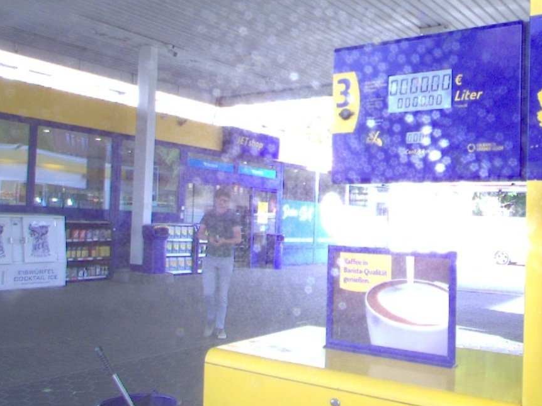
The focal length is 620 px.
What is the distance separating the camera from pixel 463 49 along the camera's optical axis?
1458mm

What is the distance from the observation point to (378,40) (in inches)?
55.4

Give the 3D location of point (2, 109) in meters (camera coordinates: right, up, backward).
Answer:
(-4.62, 1.56, -11.15)

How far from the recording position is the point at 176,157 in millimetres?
17615

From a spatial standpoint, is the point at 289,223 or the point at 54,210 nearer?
the point at 54,210

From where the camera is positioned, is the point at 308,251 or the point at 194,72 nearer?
the point at 194,72

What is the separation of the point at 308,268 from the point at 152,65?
7.54 meters

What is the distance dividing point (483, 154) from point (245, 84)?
15.0 metres

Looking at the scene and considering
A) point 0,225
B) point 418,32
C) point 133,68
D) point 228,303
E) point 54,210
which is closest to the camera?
point 418,32

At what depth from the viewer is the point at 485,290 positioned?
47.9 feet

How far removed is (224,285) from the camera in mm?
7916

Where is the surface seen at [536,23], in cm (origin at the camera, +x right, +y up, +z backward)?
(51, 33, -115)

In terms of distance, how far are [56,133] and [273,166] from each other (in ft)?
20.5

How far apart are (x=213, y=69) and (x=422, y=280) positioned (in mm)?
7494

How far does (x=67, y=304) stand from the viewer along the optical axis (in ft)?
31.2

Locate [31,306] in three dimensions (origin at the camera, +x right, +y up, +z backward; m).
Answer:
(-3.44, -1.44, -9.27)

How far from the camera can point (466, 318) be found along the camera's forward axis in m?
9.79

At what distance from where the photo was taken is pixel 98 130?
42.1 ft

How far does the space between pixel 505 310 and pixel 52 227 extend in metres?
8.11

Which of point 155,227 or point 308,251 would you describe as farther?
point 308,251

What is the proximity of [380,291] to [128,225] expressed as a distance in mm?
5526

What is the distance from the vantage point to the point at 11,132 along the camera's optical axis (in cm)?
1381

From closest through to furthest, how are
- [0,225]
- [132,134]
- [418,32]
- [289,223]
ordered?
[418,32], [0,225], [132,134], [289,223]
